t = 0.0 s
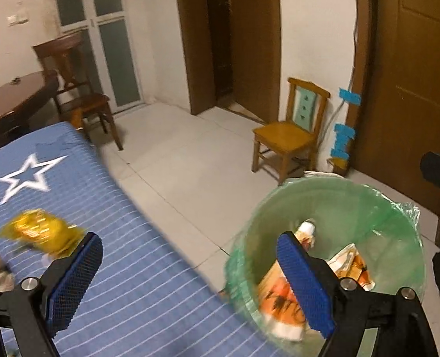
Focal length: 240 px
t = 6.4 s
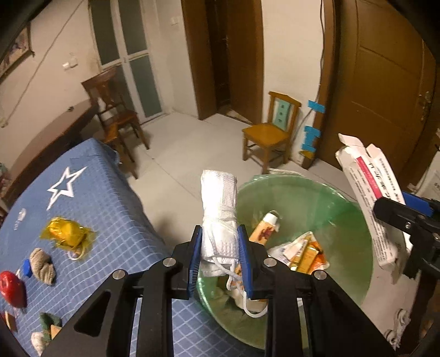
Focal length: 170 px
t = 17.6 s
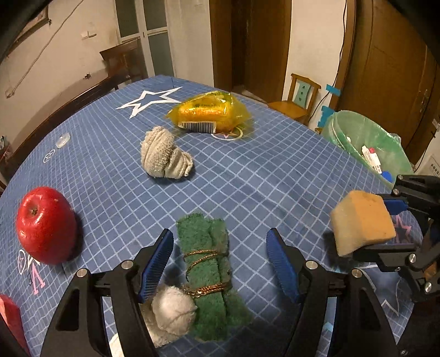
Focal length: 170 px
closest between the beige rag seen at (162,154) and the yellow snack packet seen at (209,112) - the beige rag
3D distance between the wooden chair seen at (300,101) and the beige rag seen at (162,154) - 135.0 cm
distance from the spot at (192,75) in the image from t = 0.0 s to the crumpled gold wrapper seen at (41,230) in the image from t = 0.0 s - 183.5 cm
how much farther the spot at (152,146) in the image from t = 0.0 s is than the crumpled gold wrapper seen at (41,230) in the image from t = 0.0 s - 147.0 cm
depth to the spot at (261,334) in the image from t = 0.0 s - 16.4 cm
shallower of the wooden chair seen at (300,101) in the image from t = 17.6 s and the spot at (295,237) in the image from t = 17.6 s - the spot at (295,237) in the image from t = 17.6 s
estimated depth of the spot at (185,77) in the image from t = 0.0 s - 183.1 cm
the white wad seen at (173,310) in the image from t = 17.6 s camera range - 7.0 cm
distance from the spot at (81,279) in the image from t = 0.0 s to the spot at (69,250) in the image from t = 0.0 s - 17.7 cm
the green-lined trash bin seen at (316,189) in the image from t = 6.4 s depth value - 23.3 cm
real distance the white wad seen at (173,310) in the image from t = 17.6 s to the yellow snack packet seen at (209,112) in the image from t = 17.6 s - 20.0 cm
